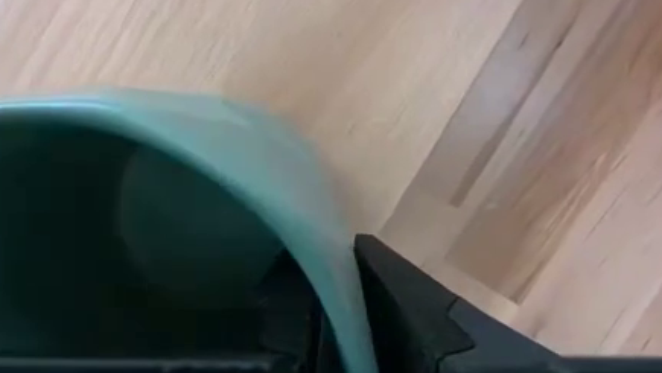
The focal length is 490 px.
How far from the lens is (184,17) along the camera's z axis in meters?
0.163

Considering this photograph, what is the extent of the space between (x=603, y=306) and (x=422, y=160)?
11.2cm

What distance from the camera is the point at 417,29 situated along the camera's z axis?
0.537 feet

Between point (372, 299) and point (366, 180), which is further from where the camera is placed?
point (366, 180)

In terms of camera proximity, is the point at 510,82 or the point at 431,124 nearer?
the point at 431,124

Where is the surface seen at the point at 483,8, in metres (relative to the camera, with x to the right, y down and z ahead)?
(0.050, -0.058, 0.163)

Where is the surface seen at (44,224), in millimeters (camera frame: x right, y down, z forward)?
(-75, 10, 124)

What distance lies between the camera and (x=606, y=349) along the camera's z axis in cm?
21.6

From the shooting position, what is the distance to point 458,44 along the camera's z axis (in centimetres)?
16.4

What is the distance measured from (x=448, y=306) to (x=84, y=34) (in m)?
0.153

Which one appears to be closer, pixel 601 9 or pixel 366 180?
pixel 366 180

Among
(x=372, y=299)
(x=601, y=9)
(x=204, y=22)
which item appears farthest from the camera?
(x=601, y=9)

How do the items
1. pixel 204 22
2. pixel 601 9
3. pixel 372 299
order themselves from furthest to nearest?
pixel 601 9 > pixel 204 22 > pixel 372 299

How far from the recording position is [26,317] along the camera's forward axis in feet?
0.394

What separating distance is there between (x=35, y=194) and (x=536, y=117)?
7.29 inches

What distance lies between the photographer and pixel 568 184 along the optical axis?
0.692 feet

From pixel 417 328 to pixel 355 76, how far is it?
112 millimetres

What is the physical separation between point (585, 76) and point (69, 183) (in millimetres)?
197

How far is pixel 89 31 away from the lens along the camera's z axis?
0.163 m

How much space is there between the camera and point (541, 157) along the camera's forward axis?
0.210m

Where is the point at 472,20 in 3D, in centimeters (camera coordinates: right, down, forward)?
(4.6, -5.5, 16.4)

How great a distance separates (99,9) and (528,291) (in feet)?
0.657

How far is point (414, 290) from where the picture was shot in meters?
0.079
